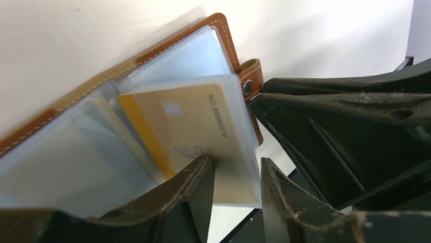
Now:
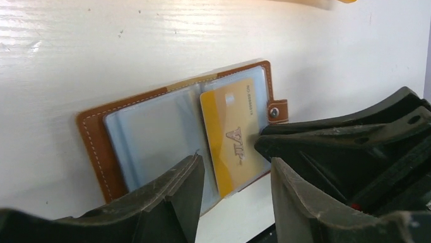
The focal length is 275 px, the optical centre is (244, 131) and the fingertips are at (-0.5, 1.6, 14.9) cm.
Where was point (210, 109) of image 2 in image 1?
[141, 119]
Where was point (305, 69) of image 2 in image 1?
[272, 17]
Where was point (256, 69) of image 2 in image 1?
[202, 32]
